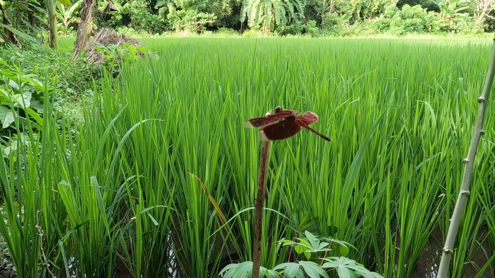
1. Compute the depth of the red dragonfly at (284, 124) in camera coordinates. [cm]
~29.9 centimeters.
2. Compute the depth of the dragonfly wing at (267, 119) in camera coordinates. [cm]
~30.4 centimeters.
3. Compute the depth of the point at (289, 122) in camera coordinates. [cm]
~30.0 centimeters.
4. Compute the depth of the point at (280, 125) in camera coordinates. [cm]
~29.8 centimeters.
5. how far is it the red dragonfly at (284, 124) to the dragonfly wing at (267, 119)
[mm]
~12 millimeters.
